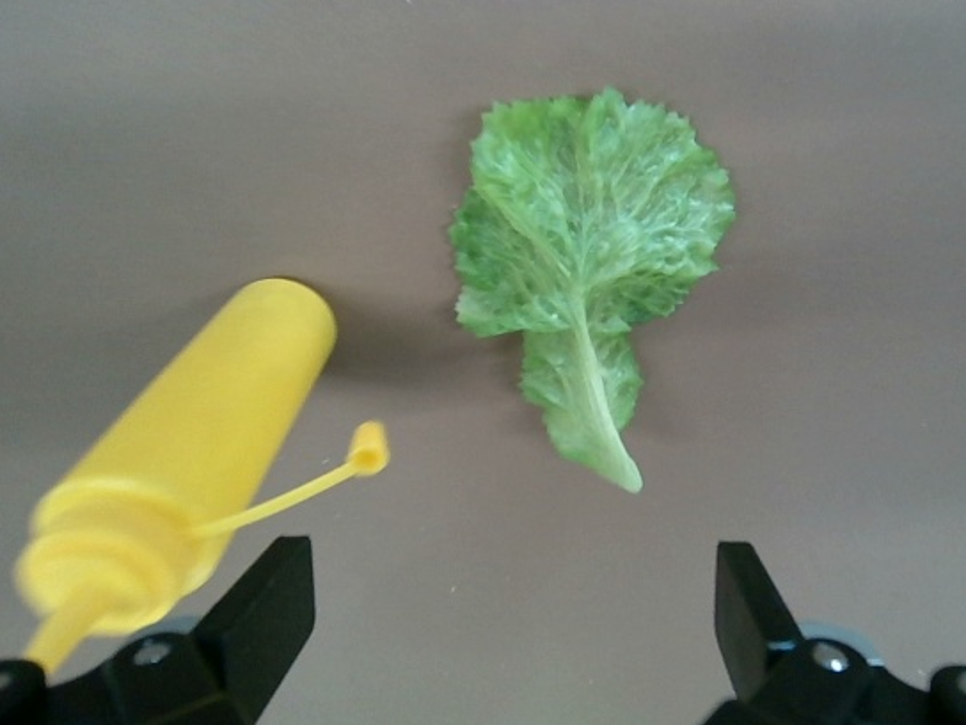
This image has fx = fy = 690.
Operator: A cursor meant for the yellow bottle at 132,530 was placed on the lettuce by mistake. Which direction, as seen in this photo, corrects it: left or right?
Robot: left
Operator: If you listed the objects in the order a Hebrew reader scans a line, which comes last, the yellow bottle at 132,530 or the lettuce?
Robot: the yellow bottle
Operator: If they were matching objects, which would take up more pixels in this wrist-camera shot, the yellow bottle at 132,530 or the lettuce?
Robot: the yellow bottle
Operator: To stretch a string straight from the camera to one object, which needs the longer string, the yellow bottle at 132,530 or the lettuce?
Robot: the lettuce
